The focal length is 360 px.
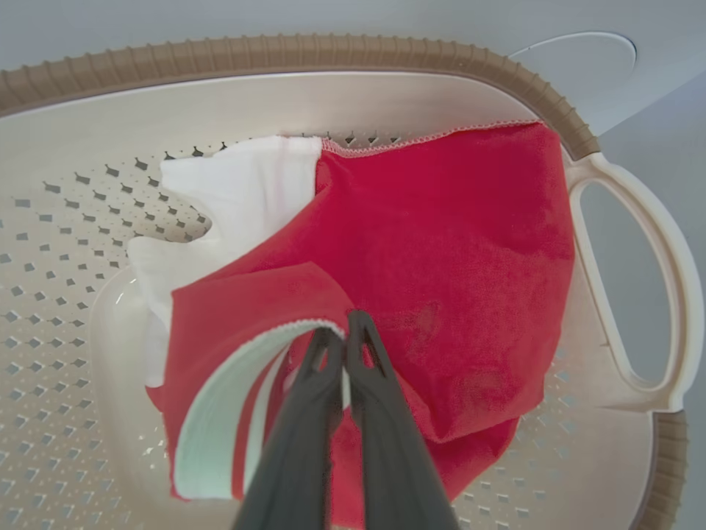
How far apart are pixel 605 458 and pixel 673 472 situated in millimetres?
24

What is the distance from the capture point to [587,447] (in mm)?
158

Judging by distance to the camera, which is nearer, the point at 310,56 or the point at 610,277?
the point at 310,56

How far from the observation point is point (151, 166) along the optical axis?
0.15 meters

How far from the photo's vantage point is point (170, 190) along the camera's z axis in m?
0.16

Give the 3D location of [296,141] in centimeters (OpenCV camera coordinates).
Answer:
(-2.5, -5.3, 15.4)

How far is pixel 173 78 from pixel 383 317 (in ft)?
0.39

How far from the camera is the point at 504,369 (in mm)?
140

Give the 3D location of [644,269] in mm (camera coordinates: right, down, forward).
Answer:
(267, 4, 319)

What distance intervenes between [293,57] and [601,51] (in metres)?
0.17

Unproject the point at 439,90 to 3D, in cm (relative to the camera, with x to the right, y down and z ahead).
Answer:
(3.6, -7.3, 14.7)

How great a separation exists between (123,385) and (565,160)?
0.26 meters

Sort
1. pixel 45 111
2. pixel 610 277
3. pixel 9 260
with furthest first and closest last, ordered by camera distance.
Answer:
1. pixel 610 277
2. pixel 9 260
3. pixel 45 111

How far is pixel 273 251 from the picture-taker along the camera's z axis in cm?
13.5

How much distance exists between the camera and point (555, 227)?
14.2cm

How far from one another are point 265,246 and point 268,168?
0.04 metres

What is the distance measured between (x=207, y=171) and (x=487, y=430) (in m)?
0.16

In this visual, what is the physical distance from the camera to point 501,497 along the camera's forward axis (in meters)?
0.18

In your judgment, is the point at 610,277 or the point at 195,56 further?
the point at 610,277

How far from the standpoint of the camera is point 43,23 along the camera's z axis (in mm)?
116

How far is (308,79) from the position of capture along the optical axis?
0.454ft

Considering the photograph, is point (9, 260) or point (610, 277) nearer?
point (9, 260)

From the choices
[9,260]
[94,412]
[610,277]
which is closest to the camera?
[9,260]
